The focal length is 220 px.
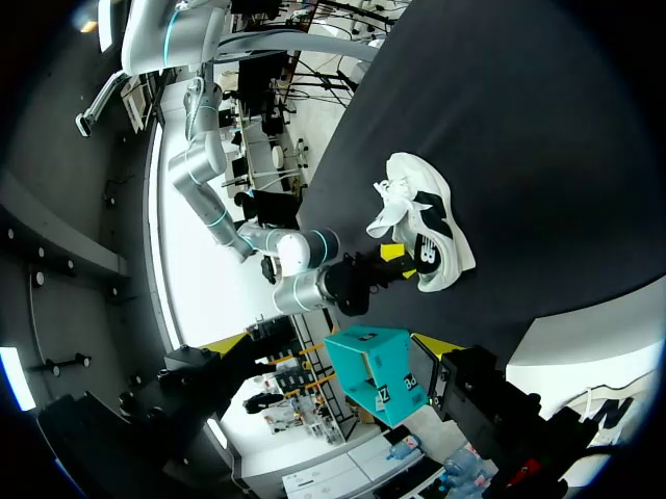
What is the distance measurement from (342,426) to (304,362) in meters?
1.618

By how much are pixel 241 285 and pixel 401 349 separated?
3.066 m

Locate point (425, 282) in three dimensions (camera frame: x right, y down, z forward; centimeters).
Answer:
(17.1, 5.0, 37.3)

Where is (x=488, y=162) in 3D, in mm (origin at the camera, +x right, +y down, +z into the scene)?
(262, -154, 273)

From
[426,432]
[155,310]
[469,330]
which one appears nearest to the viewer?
[469,330]

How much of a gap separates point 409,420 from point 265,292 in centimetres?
280.3

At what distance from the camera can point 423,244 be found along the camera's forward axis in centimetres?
36.7

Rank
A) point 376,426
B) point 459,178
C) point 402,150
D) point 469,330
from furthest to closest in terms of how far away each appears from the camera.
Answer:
point 376,426
point 402,150
point 469,330
point 459,178

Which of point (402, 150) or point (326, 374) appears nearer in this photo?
point (402, 150)

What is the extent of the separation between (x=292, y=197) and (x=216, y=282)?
1.750 metres

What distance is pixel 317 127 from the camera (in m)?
2.355

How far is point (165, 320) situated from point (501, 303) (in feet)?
11.156

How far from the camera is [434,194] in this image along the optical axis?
364 mm

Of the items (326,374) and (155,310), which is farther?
(326,374)

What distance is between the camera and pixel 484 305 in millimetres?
348

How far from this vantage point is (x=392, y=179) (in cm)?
41.5

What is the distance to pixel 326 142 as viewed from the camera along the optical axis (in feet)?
7.506

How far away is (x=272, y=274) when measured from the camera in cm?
294.3

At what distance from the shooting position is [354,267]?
0.412 meters

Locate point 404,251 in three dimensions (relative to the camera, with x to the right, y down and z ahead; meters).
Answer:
(0.138, -0.007, 0.400)

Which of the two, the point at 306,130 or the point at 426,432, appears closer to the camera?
the point at 426,432

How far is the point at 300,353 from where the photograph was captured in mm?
2311

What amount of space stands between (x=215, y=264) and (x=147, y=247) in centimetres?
119.1
